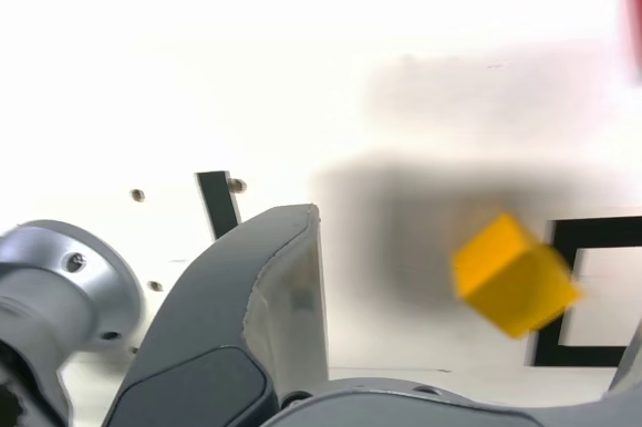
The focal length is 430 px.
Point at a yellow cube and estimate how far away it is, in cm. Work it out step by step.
Position in the image: (509, 276)
Endpoints: (472, 239), (552, 318)
Span in pixels = √((552 - 472)² + (318 - 239)²) = 112 px
True span ≈ 5.6 cm
Depth = focal length · true span / span in pixels = 430 · 5.6 / 112 = 21.5 cm
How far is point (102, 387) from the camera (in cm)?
36.0
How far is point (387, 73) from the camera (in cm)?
20.4
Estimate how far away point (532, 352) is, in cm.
27.3
